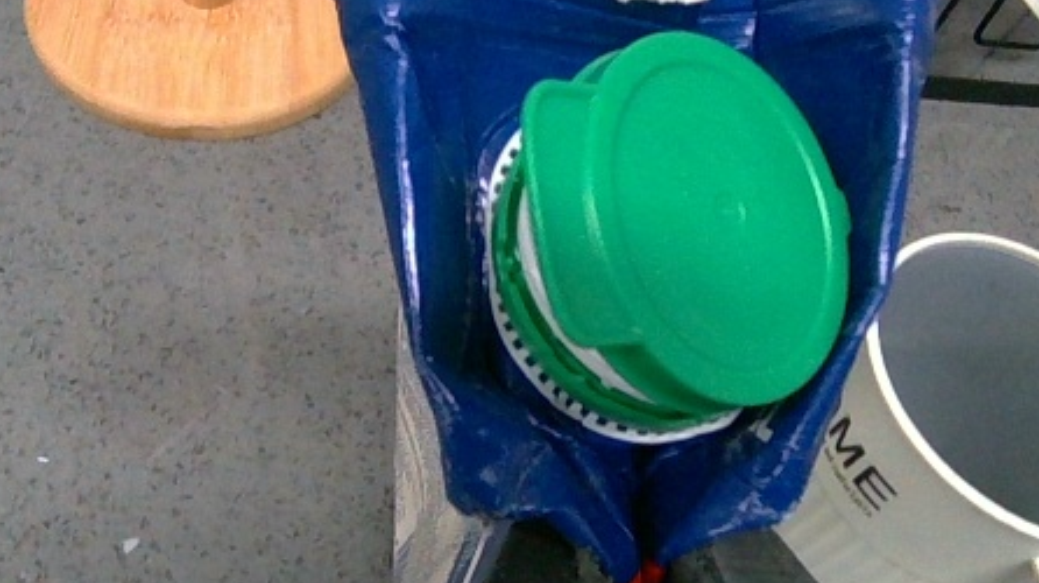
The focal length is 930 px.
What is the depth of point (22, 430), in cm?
25.9
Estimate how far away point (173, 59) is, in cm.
33.6
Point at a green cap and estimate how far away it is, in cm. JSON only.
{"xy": [679, 248], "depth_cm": 7.5}
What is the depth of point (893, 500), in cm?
21.3
